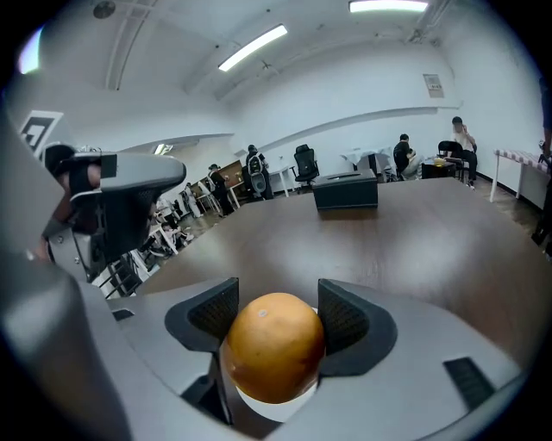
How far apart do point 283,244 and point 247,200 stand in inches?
161.70

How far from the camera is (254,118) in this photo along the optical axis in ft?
10.54

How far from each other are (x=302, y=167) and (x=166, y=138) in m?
3.15

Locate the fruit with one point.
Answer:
(274,344)

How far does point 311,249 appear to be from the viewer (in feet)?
1.02

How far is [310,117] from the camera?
2.69 m

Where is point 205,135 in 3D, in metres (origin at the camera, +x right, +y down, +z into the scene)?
(-1.771, -2.033, 2.736)

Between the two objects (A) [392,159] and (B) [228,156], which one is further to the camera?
(B) [228,156]

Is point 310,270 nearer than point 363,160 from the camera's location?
Yes

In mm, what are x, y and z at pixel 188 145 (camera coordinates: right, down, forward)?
(-3659, -2983, 4442)

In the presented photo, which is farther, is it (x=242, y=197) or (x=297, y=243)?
(x=242, y=197)

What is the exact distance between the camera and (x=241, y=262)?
1.167 ft

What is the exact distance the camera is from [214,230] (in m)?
0.68

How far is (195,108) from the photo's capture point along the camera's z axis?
2.33 metres

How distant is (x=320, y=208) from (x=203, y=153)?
566.1 centimetres

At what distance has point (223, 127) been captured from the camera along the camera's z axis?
312.7 cm

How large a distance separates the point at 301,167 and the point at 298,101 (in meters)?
1.70

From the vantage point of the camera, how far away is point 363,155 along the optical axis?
192.4 centimetres
